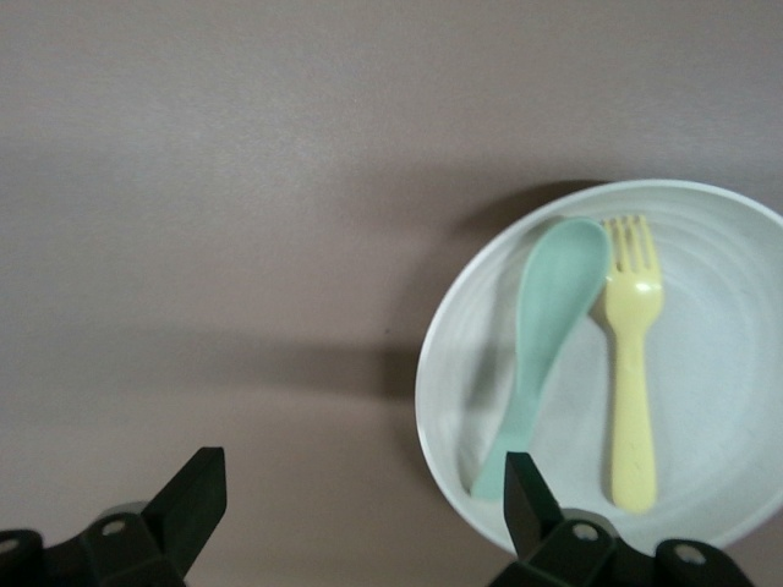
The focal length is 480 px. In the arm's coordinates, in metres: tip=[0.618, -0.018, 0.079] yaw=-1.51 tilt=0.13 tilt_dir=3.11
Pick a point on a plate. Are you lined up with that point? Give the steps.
Plate: at (716, 336)
Where the gripper would land: (377, 380)
Error right in the picture ≈ 0.174 m
Error up in the picture ≈ 0.022 m
Picture right, in the arm's axes = (cos(yaw), sin(yaw)) = (cos(-1.51), sin(-1.51)) = (0.061, -0.998)
Picture up, in the arm's axes = (-sin(yaw), cos(yaw)) = (0.998, 0.061)
Move = error right * picture right + error up * picture up = 0.174 * (0.061, -0.998) + 0.022 * (0.998, 0.061) = (0.033, -0.172) m
Target = tip + move = (0.618, -0.018) + (0.033, -0.172) = (0.651, -0.190) m
Distance to move = sqrt(0.033^2 + (-0.172)^2) = 0.175 m
Lined up (within 0.02 m)? 0.175 >= 0.02, so no
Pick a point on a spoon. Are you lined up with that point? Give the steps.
Spoon: at (564, 275)
Where the gripper would land: (377, 380)
Error right in the picture ≈ 0.088 m
Error up in the picture ≈ 0.058 m
Picture right, in the arm's axes = (cos(yaw), sin(yaw)) = (cos(-1.51), sin(-1.51)) = (0.061, -0.998)
Picture up, in the arm's axes = (-sin(yaw), cos(yaw)) = (0.998, 0.061)
Move = error right * picture right + error up * picture up = 0.088 * (0.061, -0.998) + 0.058 * (0.998, 0.061) = (0.063, -0.084) m
Target = tip + move = (0.618, -0.018) + (0.063, -0.084) = (0.681, -0.102) m
Distance to move = sqrt(0.063^2 + (-0.084)^2) = 0.105 m
Lined up (within 0.02 m)? 0.105 >= 0.02, so no
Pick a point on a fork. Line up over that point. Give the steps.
Fork: at (634, 287)
Where the gripper would land: (377, 380)
Error right in the picture ≈ 0.121 m
Error up in the picture ≈ 0.052 m
Picture right, in the arm's axes = (cos(yaw), sin(yaw)) = (cos(-1.51), sin(-1.51)) = (0.061, -0.998)
Picture up, in the arm's axes = (-sin(yaw), cos(yaw)) = (0.998, 0.061)
Move = error right * picture right + error up * picture up = 0.121 * (0.061, -0.998) + 0.052 * (0.998, 0.061) = (0.059, -0.118) m
Target = tip + move = (0.618, -0.018) + (0.059, -0.118) = (0.677, -0.136) m
Distance to move = sqrt(0.059^2 + (-0.118)^2) = 0.132 m
Already lined up (within 0.02 m)? 0.132 >= 0.02, so no
